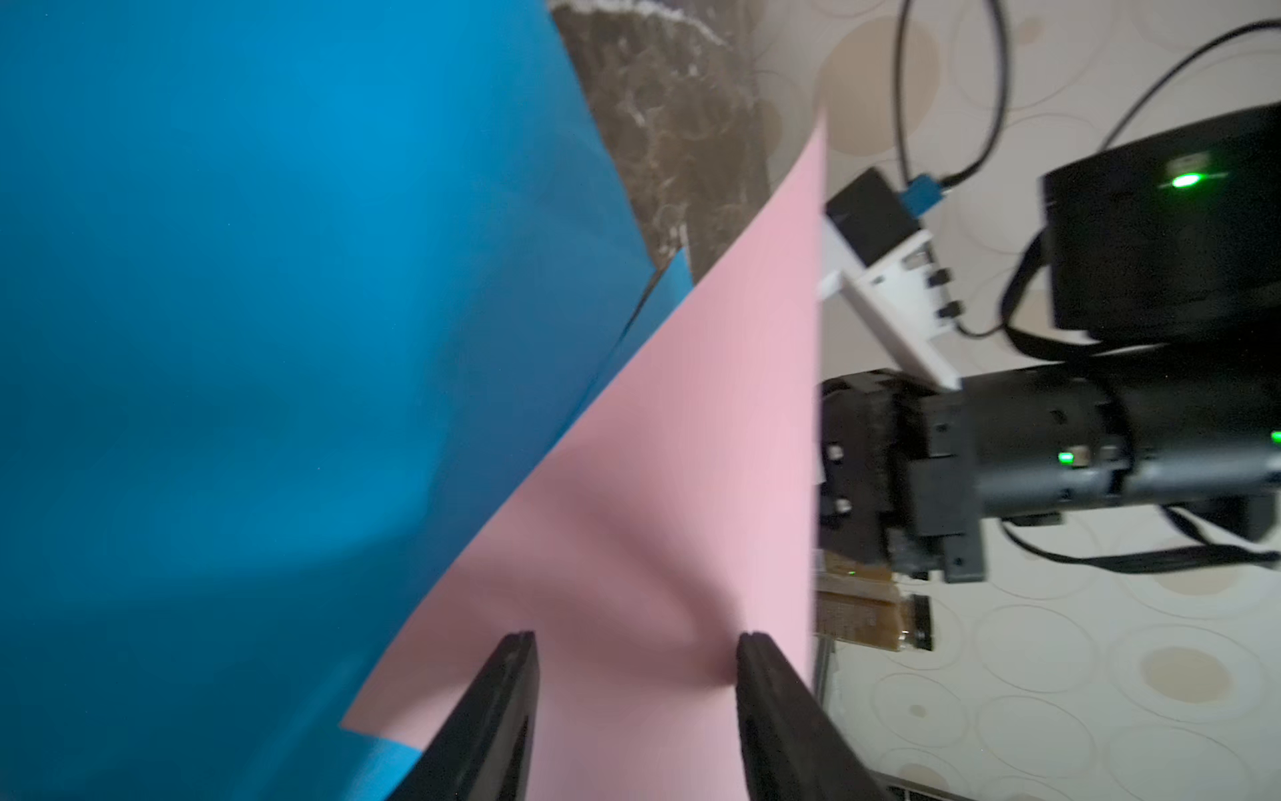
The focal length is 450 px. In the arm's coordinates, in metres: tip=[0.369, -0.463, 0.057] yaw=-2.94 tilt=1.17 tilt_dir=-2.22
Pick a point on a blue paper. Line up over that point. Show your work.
Blue paper: pixel (326, 271)
Going straight down, the gripper lands at: (582, 644)
Gap right in the picture ≈ -0.051 m
Gap up in the picture ≈ 0.070 m
Picture right, in the arm's axes = (cos(yaw), sin(yaw)) = (cos(-2.94), sin(-2.94)) = (-0.980, -0.200)
Picture up, in the arm's axes = (-sin(yaw), cos(yaw)) = (0.200, -0.980)
Move = gap right * picture right + gap up * picture up = -0.051 * (-0.980, -0.200) + 0.070 * (0.200, -0.980) = (0.064, -0.058) m
New position = tip + move = (0.369, -0.463) + (0.064, -0.058) = (0.433, -0.521) m
Distance to move = sqrt(0.064^2 + (-0.058)^2) = 0.086 m
Lined up to begin with (within 0.02 m)? 0.086 >= 0.02, so no
